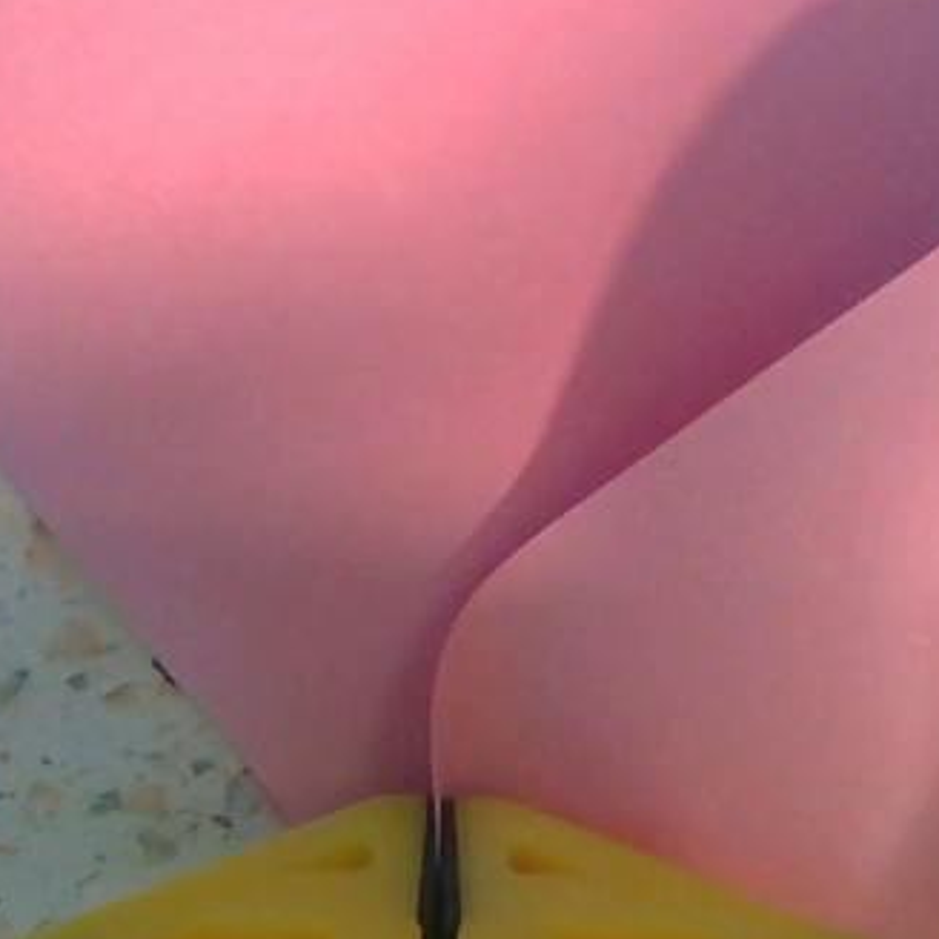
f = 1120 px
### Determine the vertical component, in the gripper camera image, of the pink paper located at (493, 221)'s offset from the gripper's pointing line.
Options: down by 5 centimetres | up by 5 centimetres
up by 5 centimetres

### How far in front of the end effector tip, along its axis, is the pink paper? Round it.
2 centimetres

